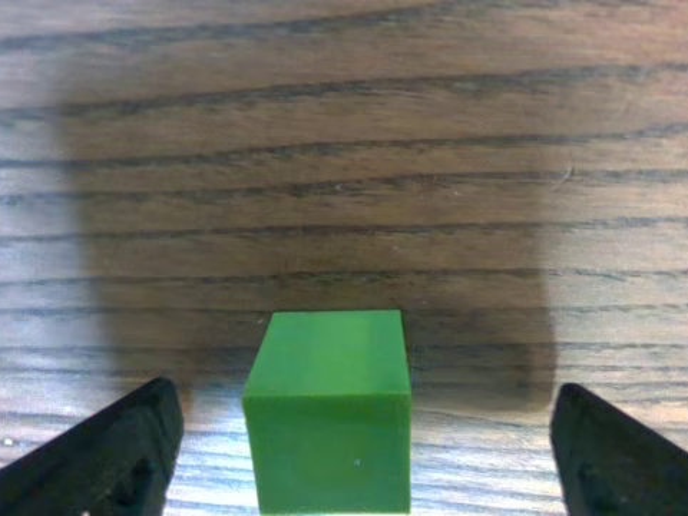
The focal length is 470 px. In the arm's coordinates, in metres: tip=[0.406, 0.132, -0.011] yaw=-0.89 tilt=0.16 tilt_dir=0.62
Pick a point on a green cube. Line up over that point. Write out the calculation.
Green cube: pixel (326, 400)
Where the gripper would land: (365, 407)
Gap right in the picture ≈ -0.006 m
Gap up in the picture ≈ 0.019 m
Picture right, in the arm's axes = (cos(yaw), sin(yaw)) = (cos(-0.89), sin(-0.89)) = (0.629, -0.777)
Picture up, in the arm's axes = (-sin(yaw), cos(yaw)) = (0.777, 0.629)
Move = gap right · picture right + gap up · picture up = -0.006 · (0.629, -0.777) + 0.019 · (0.777, 0.629) = (0.011, 0.017) m
New position = tip + move = (0.406, 0.132) + (0.011, 0.017) = (0.417, 0.149) m
Length of the move = √(0.011² + 0.017²) = 0.02025 m
Lined up to begin with (within 0.02 m)? 0.02025 ≥ 0.02, so no
